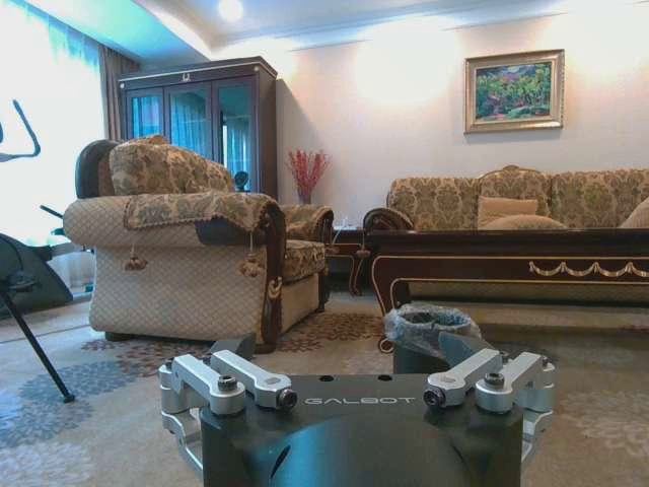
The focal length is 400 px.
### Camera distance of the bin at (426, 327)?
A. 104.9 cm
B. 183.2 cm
A

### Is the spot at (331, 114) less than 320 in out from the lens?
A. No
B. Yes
B

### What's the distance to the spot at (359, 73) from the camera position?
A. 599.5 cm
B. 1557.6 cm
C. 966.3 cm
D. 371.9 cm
D

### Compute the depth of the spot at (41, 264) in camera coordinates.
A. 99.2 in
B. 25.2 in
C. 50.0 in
A

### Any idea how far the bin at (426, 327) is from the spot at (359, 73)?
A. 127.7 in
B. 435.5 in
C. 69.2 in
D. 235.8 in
A

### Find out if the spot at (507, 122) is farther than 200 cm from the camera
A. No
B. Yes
B

